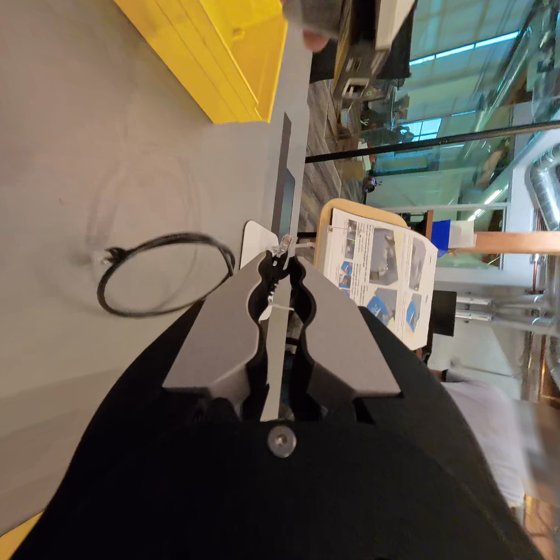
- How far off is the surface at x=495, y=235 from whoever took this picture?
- 227.5 centimeters
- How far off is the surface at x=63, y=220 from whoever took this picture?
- 22.6 centimeters
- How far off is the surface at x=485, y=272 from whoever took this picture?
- 333.9 centimeters
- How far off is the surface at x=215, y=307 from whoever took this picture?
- 9.2 centimeters
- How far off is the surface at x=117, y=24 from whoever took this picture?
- 25.4 centimeters
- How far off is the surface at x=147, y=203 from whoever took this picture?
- 30.1 centimeters
